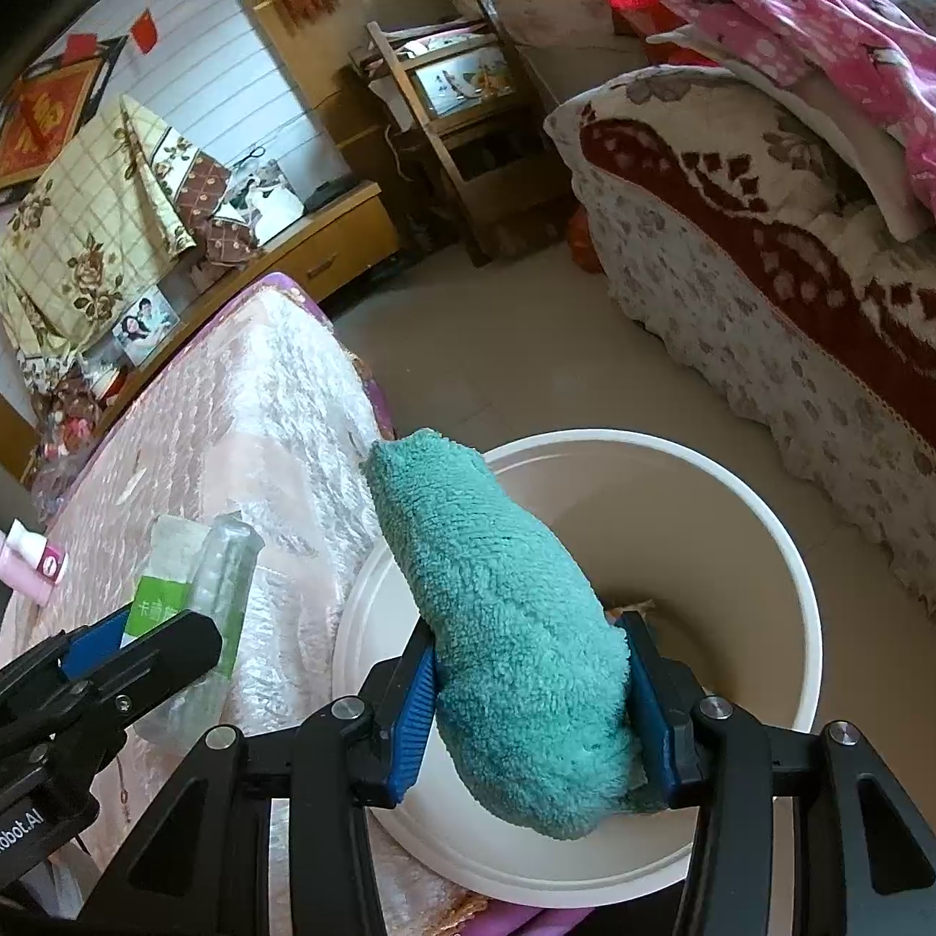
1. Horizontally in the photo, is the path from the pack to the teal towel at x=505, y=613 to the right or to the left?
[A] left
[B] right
[B] right
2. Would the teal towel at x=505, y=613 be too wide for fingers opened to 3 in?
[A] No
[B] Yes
[A] No
